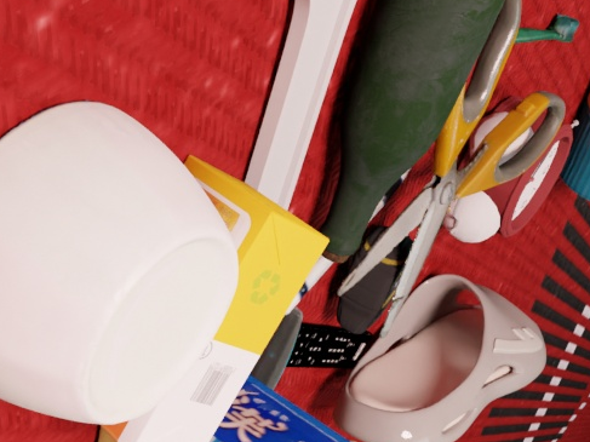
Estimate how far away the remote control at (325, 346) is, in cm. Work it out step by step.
Edge pixels: (297, 337), (371, 345)
True size across the line of sight: about 5.0 cm
Apparent size = sqrt((371 - 297)^2 + (345 - 337)^2) = 74 px
Focal length: about 1110 px
Depth = focal length * true size / apparent size = 1110 * 5.0 / 74 = 75.0 cm
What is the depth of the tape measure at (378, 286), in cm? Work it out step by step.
Edge pixels: (386, 229), (344, 329)
True size across the line of sight: about 6.8 cm
Apparent size = sqrt((386 - 344)^2 + (329 - 229)^2) = 108 px
Depth = focal length * true size / apparent size = 1110 * 6.8 / 108 = 69.9 cm
